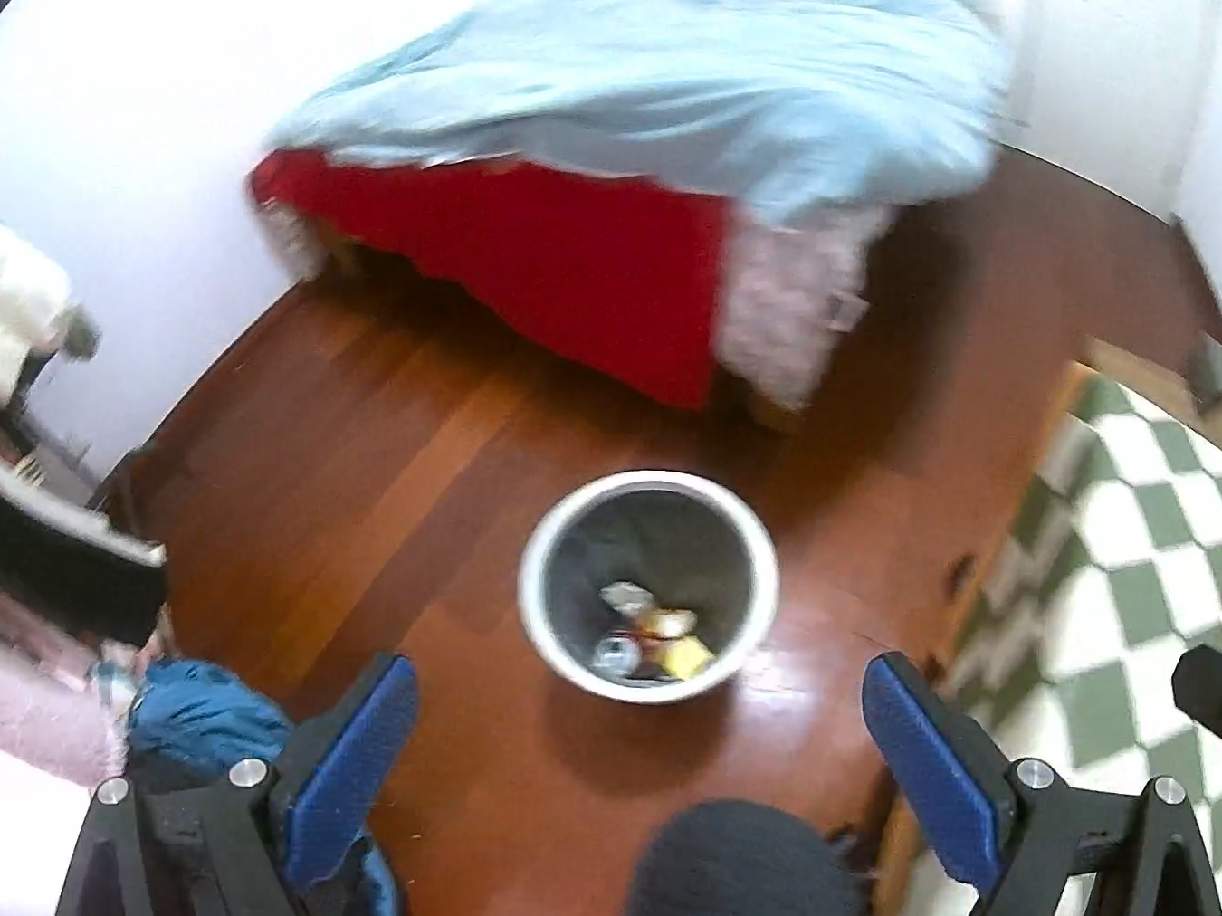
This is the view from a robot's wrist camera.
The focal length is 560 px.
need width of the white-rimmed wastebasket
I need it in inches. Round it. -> Around 10in
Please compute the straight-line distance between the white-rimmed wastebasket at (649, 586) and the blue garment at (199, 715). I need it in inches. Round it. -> Around 25in
